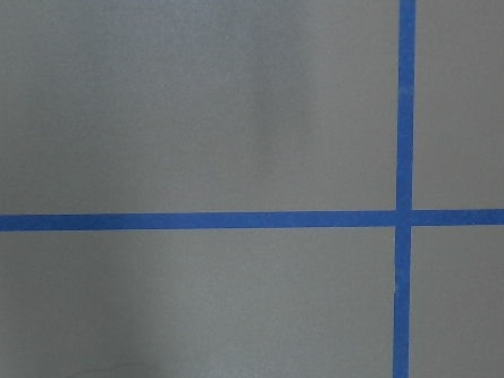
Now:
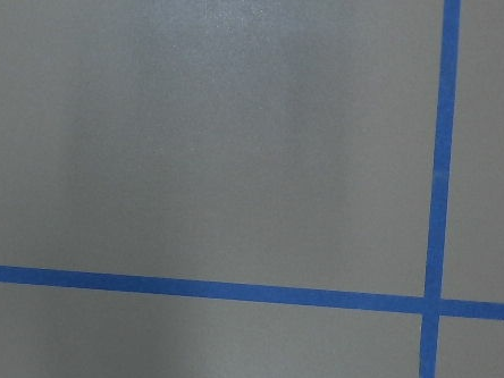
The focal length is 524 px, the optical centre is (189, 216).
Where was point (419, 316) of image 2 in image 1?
[392, 228]
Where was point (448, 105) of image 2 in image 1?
[410, 20]
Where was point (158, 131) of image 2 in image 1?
[127, 68]
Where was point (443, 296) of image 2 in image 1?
[414, 208]
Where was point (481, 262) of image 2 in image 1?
[449, 172]
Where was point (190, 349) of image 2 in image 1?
[177, 279]
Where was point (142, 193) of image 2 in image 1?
[117, 132]
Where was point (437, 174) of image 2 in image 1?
[402, 89]
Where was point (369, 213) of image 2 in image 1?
[339, 134]
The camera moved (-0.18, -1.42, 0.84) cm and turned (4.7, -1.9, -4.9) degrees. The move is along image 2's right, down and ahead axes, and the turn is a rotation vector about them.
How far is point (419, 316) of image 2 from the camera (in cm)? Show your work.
In image 1: (392, 228)
Lens distortion: small
Without the rotation = (392, 228) rotated by (-4.7, 1.9, 4.9) degrees = (410, 290)
Disparity in y = 290 - 316 = -26 px
Pixels from centre = 290 - 216 = 74 px
Depth = (focal length · move down - pixels from centre · move ahead) / disparity = (524 · (-1.42) - 74 · 0.84) / (-26) = (-744.08 - 62.16) / (-26) = -806.24 / (-26) = 31.0 cm
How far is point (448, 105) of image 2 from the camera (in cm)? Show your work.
In image 1: (410, 20)
Lens distortion: small
Without the rotation = (410, 20) rotated by (-4.7, 1.9, 4.9) degrees = (439, 85)
Disparity in y = 85 - 105 = -20 px
Pixels from centre = 85 - 216 = -131 px
Depth = (focal length · move down - pixels from centre · move ahead) / disparity = (524 · (-1.42) - (-131) · 0.84) / (-20) = (-744.08 - (-110.04)) / (-20) = -634.04 / (-20) = 31.7 cm
